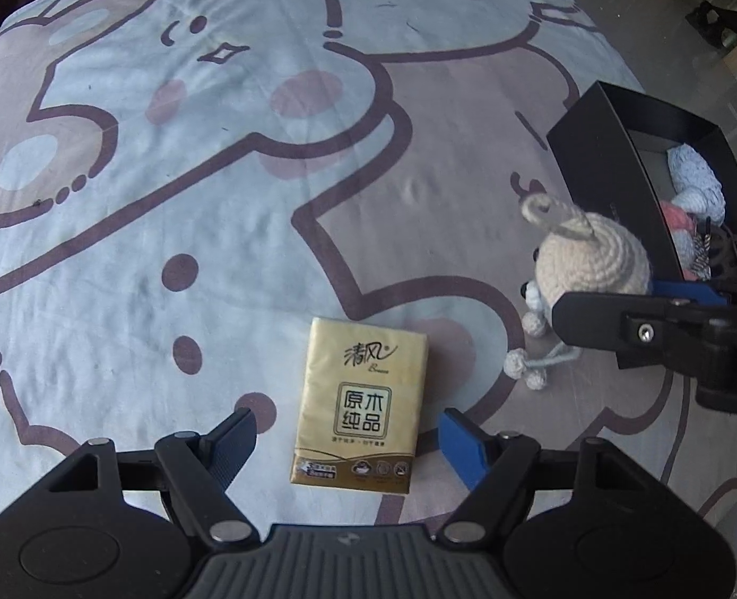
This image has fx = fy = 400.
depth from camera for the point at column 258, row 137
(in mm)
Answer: 214
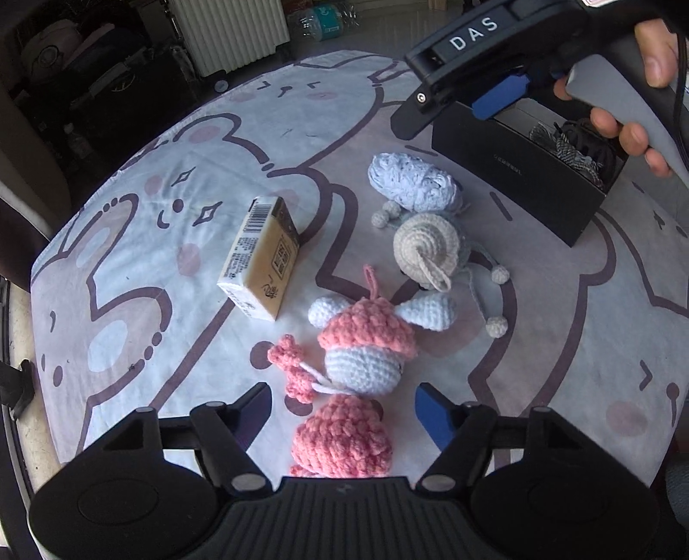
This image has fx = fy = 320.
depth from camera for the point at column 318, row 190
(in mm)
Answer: 280
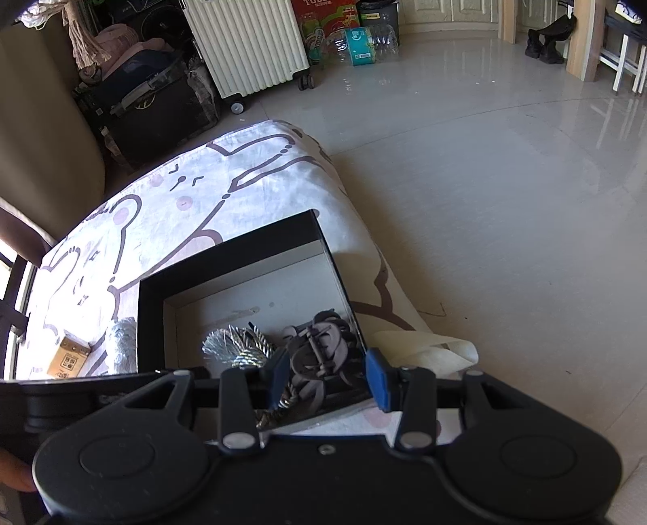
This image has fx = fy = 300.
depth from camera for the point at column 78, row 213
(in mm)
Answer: 680
